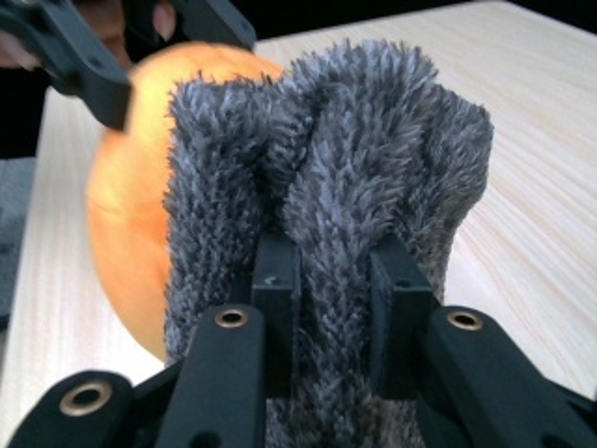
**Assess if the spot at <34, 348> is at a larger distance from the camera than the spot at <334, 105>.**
Yes

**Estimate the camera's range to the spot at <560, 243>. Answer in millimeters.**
Approx. 250 mm

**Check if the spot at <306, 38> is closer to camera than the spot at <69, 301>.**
No

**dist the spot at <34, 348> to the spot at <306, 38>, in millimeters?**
Approx. 443 mm

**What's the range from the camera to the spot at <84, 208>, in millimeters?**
Approx. 288 mm

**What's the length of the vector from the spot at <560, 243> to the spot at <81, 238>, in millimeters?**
Approx. 305 mm

